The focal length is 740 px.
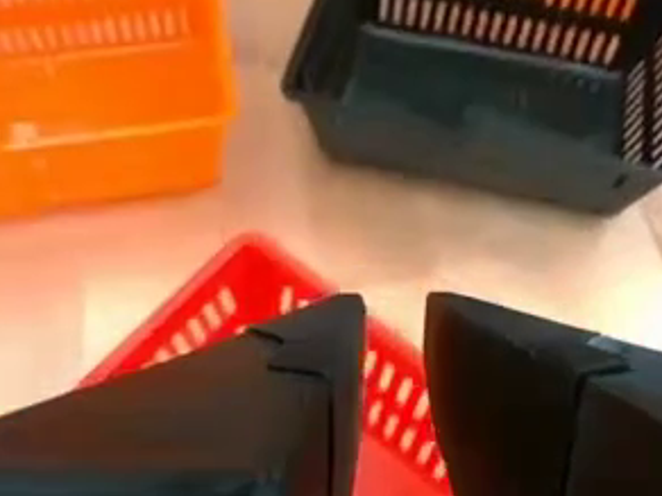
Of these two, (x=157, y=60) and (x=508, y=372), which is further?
(x=157, y=60)

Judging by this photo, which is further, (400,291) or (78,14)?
(78,14)

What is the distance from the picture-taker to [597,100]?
36.8cm

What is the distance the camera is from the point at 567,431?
0.065 metres

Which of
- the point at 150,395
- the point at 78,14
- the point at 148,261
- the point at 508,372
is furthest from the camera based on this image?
the point at 78,14

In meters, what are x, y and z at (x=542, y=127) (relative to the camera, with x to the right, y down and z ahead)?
(0.104, -0.059, 0.358)

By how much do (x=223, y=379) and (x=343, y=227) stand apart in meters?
0.268

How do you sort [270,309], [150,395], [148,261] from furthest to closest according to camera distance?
[148,261]
[270,309]
[150,395]

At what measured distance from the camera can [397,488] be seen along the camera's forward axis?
0.270 m

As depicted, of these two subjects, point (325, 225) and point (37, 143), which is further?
point (325, 225)

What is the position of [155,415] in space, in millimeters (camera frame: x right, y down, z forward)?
(-12, 12, 51)

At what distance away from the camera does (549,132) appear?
0.356 metres

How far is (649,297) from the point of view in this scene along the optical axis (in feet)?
1.029

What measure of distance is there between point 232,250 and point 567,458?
0.647ft

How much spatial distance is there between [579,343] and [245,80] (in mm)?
332

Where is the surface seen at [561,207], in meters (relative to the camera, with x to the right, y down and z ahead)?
(0.106, -0.019, 0.339)

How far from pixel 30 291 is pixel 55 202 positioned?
0.042m

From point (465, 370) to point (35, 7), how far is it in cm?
34.6

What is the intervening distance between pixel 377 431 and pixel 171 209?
5.45 inches

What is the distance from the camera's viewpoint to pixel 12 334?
0.981ft

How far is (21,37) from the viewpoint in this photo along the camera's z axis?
1.221 ft

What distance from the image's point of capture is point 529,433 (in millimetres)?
72

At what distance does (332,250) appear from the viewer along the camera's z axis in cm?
32.3
